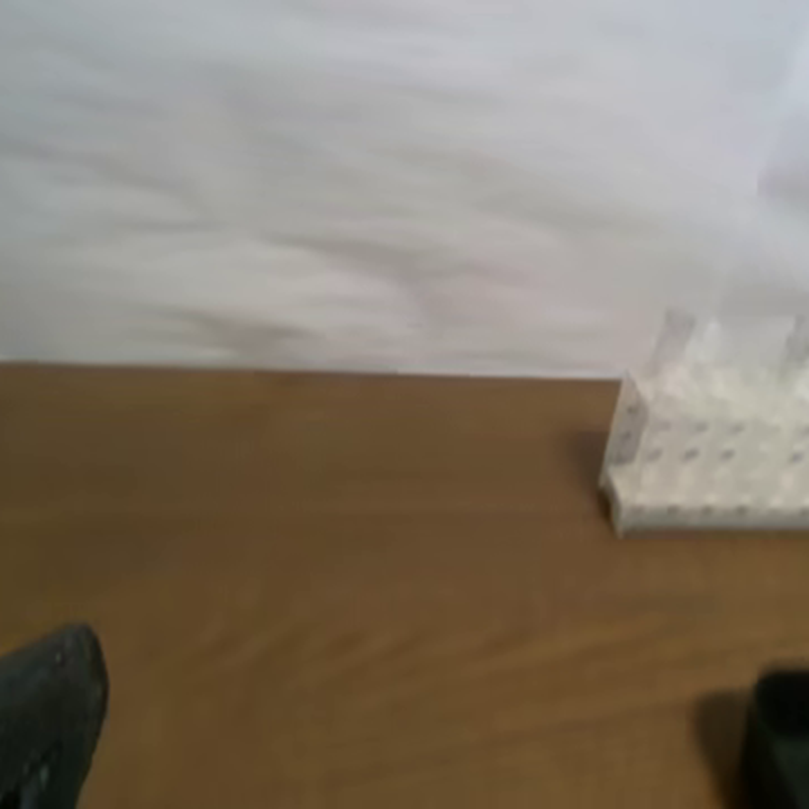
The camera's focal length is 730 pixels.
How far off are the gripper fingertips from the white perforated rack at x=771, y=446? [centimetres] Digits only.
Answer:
37.9
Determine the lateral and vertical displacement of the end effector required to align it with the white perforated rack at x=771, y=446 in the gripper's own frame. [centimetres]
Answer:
17.7 right, 13.5 down
